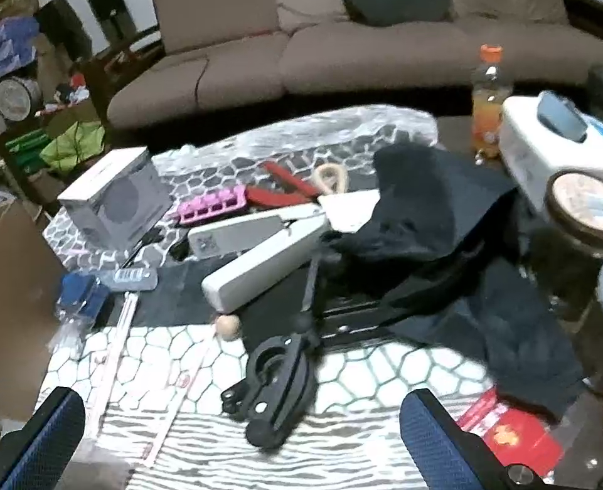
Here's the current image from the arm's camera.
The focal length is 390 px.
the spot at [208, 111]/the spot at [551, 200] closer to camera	the spot at [551, 200]
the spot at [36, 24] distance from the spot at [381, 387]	218cm
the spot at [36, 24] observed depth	141cm
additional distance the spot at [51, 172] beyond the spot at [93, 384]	119cm
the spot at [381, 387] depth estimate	29cm
